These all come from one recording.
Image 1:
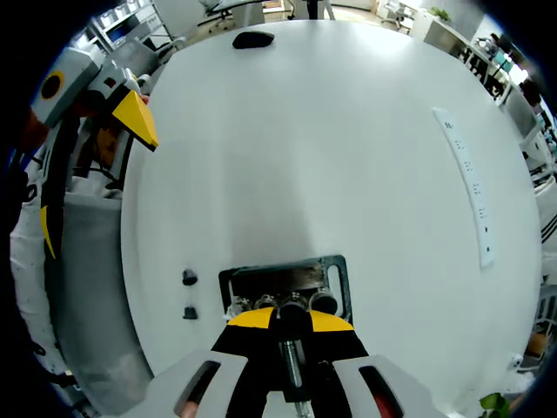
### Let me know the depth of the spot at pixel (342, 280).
about 180 mm

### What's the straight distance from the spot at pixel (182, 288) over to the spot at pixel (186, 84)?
about 378 mm

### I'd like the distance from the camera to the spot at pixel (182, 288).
about 192 mm

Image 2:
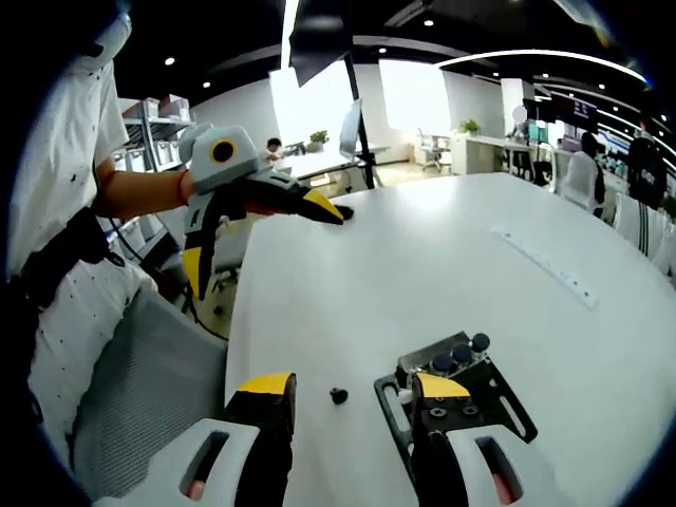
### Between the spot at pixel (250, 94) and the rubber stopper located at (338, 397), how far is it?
about 4694 mm

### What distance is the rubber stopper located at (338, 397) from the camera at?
about 212 mm

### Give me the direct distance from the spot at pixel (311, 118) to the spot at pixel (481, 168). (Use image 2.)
about 3220 mm

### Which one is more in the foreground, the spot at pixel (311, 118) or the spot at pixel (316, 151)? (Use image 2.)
the spot at pixel (316, 151)

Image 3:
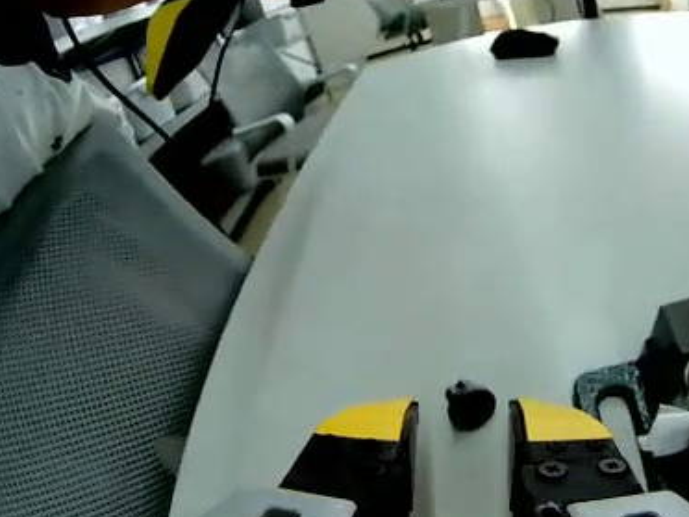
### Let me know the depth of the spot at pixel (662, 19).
about 409 mm

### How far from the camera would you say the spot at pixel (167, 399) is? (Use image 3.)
about 219 mm

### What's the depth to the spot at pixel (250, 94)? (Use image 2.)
about 2924 mm

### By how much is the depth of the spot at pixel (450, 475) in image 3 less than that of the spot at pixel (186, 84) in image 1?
131 mm

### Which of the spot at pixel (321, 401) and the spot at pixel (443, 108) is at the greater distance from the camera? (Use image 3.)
the spot at pixel (443, 108)

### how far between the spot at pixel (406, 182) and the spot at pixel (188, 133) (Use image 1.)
about 316 mm

